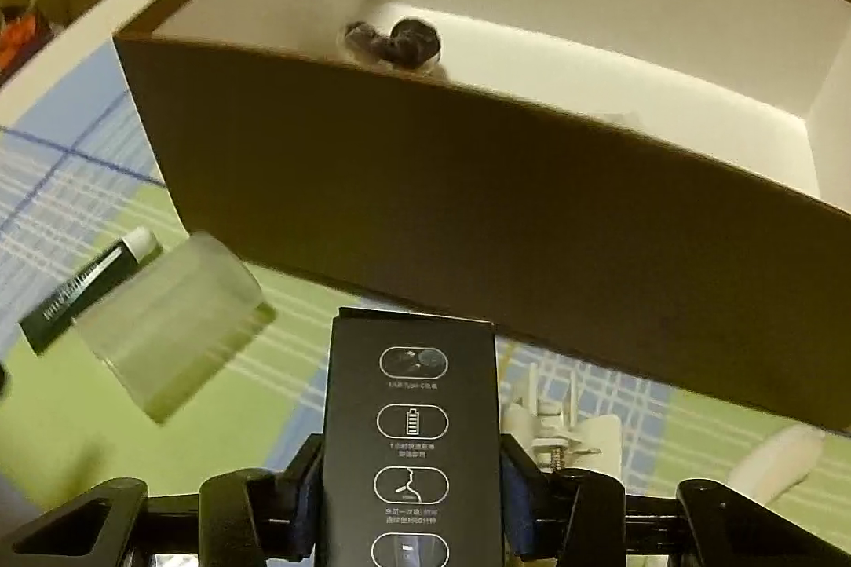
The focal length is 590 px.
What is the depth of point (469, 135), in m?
0.168
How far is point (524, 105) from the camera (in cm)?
15.3
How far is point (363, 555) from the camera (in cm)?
10.7
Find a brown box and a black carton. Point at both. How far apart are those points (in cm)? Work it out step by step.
Brown box: at (675, 159), depth: about 14.7 cm
Black carton: at (413, 502), depth: about 11.3 cm
Difference across the image: about 10.8 cm
Depth difference = 14.7 - 11.3 = 3.4 cm
Distance = sqrt(difference across the image^2 + depth difference^2) = sqrt(10.8^2 + 3.4^2) = 11.3 cm
